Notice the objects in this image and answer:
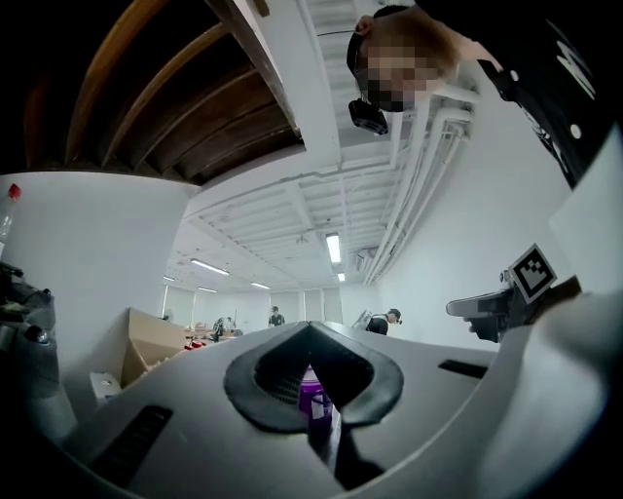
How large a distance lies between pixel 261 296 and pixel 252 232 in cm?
281.4

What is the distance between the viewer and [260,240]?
9.147 feet

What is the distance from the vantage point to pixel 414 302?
7.357 ft

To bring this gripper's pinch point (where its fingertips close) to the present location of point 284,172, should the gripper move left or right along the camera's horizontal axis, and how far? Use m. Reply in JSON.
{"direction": "left", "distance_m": 0.214}

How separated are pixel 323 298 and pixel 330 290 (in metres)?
0.343

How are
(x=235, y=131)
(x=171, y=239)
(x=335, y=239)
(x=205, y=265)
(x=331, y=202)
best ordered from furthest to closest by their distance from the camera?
1. (x=205, y=265)
2. (x=335, y=239)
3. (x=331, y=202)
4. (x=171, y=239)
5. (x=235, y=131)

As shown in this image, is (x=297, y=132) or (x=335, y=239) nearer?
(x=297, y=132)

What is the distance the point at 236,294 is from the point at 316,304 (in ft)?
9.135

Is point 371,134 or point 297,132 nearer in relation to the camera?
point 297,132

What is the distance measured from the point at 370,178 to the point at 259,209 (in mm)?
1525

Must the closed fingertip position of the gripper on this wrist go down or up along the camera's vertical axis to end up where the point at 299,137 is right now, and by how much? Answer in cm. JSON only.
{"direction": "up", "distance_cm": 91.7}

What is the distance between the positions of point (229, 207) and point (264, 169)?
1033 millimetres

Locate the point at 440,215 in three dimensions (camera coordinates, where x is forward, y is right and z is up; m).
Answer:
(1.361, 1.560, 0.397)

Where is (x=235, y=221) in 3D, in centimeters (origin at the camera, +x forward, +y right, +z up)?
(223.8, -117.9, 45.5)

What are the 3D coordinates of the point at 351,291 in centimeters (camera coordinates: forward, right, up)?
(465.7, 146.6, -140.1)

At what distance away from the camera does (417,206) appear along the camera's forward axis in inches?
63.32

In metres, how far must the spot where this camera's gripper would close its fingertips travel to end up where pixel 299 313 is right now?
4.902

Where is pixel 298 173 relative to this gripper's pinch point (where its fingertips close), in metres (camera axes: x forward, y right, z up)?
(1.152, -0.092, 0.748)

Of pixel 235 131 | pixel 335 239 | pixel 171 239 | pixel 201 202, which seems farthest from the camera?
pixel 335 239

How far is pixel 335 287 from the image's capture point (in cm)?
481.1

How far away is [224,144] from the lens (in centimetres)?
93.5

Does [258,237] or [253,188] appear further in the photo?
[258,237]

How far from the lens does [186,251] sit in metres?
2.979

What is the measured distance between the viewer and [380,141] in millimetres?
989

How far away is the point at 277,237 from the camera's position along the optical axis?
103.32 inches

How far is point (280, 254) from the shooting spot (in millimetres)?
3501

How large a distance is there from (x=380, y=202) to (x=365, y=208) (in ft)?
0.757
